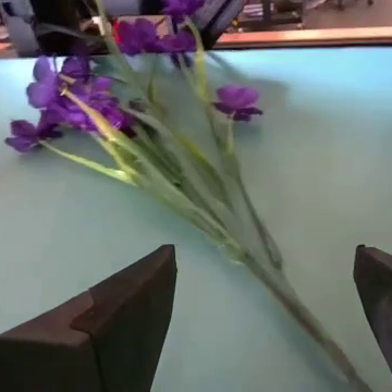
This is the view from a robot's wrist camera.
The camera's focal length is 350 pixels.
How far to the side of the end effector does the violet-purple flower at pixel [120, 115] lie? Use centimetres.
8.2 cm to the left.
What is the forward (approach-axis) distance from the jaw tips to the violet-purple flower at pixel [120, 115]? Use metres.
0.123 m.
